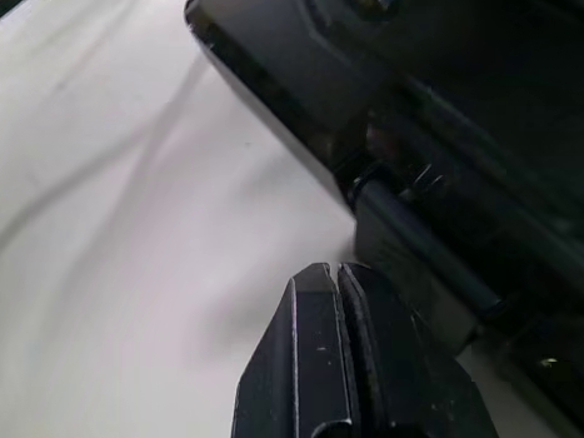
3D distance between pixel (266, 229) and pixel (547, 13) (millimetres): 70
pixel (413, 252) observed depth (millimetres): 78
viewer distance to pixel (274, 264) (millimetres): 115
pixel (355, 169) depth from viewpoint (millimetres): 90
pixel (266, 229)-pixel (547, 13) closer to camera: pixel (547, 13)
